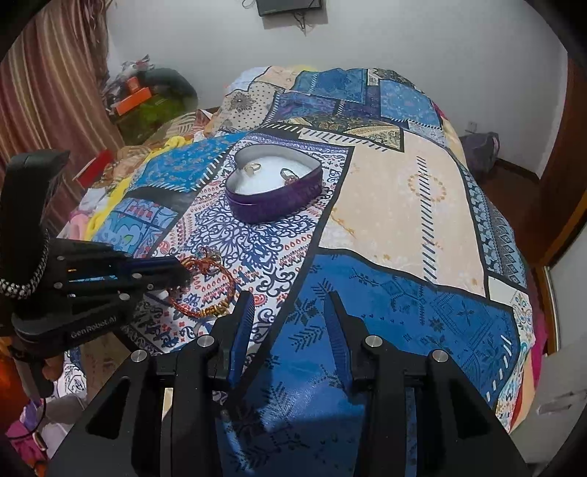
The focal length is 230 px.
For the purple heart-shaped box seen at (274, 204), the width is 9.6 centimeters.
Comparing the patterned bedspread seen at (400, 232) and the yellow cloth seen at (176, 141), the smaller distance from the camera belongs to the patterned bedspread.
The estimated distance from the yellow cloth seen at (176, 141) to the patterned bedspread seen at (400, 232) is 75.3 centimeters.
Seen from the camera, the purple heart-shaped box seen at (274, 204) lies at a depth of 20.6 centimeters.
